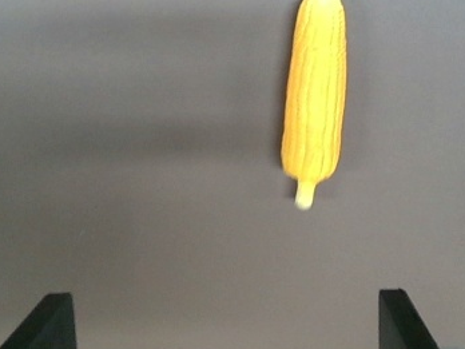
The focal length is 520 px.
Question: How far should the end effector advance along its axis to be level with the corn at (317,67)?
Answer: Roughly 25.8 cm.

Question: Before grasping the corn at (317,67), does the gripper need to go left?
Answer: no

